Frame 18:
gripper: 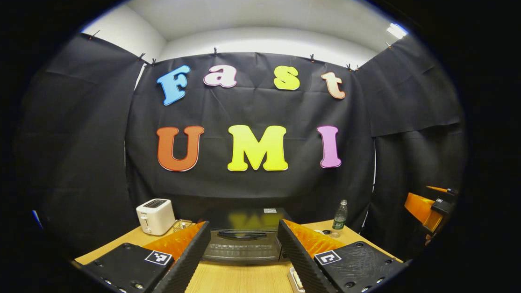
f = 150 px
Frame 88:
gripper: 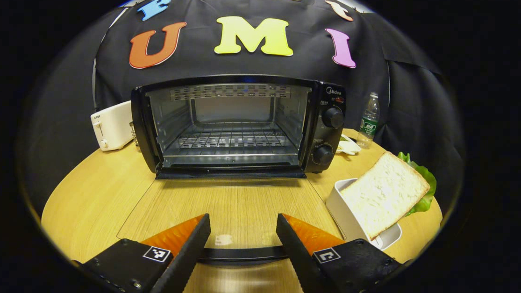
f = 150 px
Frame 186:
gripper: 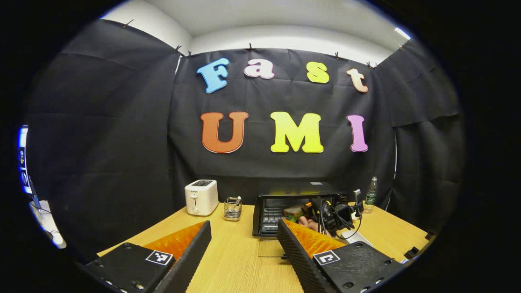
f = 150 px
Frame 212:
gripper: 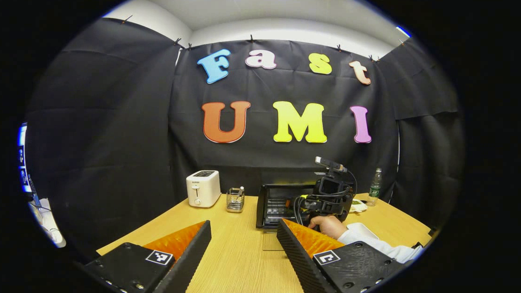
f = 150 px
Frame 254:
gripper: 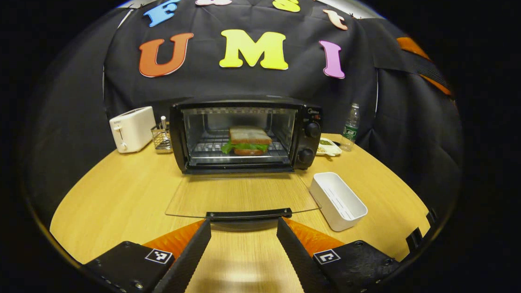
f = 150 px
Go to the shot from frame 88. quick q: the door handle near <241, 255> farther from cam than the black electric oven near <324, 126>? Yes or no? no
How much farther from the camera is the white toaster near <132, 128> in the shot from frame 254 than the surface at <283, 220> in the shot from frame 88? 9.0in
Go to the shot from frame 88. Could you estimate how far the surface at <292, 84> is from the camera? 6.9in
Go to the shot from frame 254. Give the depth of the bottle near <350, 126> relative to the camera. 18.3in
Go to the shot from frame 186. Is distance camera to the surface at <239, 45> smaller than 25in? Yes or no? no
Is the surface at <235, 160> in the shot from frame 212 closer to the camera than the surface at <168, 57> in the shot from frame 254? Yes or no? no
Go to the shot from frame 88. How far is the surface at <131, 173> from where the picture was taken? 8.7in
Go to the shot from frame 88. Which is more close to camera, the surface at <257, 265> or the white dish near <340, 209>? the surface at <257, 265>
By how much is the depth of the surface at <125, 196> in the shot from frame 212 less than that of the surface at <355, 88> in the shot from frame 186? 17.5in
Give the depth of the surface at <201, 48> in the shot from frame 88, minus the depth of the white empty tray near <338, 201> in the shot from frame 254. 7.6in
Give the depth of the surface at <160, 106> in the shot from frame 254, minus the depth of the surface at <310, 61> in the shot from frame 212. -13.6in
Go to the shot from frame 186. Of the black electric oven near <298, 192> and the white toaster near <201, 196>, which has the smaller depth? the black electric oven
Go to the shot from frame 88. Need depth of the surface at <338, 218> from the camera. 6.1in
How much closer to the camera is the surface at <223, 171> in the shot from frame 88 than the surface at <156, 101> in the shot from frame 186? 18.5in
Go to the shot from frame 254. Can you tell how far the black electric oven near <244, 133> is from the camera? 14.1in
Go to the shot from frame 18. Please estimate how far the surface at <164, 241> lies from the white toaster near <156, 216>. 21.4in
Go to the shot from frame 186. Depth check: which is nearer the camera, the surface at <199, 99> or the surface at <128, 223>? the surface at <128, 223>
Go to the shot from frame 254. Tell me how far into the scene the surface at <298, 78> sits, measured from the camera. 25.4in
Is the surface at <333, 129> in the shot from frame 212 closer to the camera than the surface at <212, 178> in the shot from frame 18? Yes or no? no
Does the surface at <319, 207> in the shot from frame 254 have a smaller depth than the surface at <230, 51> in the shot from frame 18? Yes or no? yes
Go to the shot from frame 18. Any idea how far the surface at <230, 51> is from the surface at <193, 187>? 44.7in
